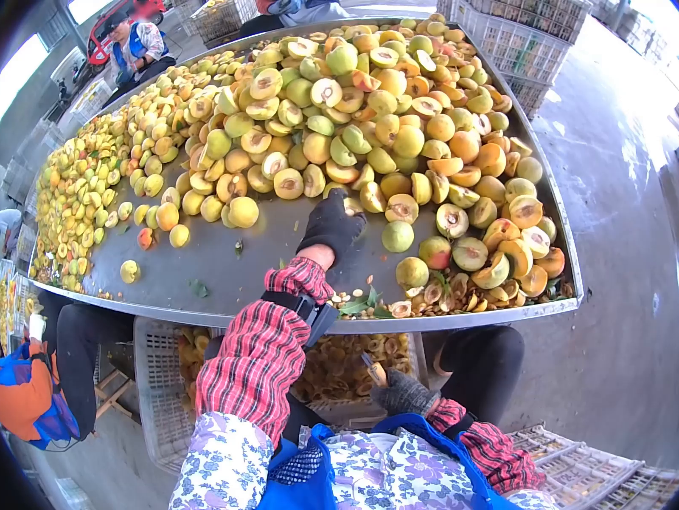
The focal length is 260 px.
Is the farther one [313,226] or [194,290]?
[194,290]

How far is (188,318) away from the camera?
425 millimetres

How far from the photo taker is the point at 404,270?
1.372ft

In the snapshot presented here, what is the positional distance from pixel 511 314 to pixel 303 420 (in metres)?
0.451

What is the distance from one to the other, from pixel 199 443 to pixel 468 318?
0.387 m

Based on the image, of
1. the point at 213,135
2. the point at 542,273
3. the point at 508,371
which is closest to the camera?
the point at 508,371

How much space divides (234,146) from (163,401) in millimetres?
832

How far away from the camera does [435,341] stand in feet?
2.574

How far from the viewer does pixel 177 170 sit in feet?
2.137

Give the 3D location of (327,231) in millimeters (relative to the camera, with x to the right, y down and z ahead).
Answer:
(-16, -33, 367)

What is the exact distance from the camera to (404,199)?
44.4 cm

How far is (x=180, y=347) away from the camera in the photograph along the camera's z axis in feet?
2.545

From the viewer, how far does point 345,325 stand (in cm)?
38.9

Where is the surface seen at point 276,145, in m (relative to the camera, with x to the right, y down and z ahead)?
(-0.134, -0.226, 0.498)

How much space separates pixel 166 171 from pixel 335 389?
793mm

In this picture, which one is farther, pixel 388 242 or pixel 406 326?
pixel 388 242

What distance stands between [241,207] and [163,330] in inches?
24.93

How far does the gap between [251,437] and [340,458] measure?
108mm

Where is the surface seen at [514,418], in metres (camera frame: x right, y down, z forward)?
(0.609, 0.590, 0.636)

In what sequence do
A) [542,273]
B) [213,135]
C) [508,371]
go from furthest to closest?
[213,135], [542,273], [508,371]

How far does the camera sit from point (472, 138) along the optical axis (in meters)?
0.442

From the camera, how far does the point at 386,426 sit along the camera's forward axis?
31.6cm

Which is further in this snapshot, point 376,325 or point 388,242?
point 388,242
